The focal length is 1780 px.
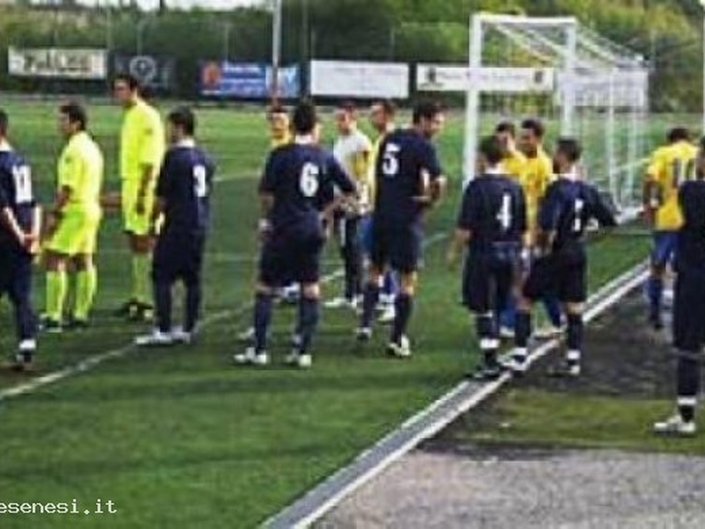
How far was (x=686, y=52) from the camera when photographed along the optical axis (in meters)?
50.6

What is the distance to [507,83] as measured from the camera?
2603 cm

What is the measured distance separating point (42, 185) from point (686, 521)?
2269 cm

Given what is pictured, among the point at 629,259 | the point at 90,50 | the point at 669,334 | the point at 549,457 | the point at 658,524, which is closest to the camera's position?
the point at 658,524

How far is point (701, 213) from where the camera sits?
11.3 metres

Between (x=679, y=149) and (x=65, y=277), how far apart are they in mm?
6035

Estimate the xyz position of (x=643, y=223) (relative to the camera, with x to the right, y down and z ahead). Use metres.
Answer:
(4.48, -0.64, 27.49)

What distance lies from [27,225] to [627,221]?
18.2 m

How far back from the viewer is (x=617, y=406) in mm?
12567

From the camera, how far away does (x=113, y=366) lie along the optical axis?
43.3 ft

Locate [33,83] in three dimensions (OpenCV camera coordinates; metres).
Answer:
(-13.13, -7.44, 73.40)

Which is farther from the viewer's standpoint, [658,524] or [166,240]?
[166,240]

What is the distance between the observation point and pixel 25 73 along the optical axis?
240ft

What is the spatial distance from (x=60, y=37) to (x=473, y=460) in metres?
67.3

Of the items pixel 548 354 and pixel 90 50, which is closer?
pixel 548 354

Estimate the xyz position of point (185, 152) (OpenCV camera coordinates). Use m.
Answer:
(-1.33, -0.89, 14.20)

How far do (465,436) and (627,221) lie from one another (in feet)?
61.5

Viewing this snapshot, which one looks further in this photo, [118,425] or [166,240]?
[166,240]

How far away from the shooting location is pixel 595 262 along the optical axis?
23010 mm

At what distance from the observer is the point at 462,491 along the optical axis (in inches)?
382

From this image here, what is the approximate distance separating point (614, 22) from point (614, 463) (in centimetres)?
6445

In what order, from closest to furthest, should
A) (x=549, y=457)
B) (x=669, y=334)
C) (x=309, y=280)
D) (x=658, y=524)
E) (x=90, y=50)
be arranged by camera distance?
(x=658, y=524)
(x=549, y=457)
(x=309, y=280)
(x=669, y=334)
(x=90, y=50)

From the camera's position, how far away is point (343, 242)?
17078 mm
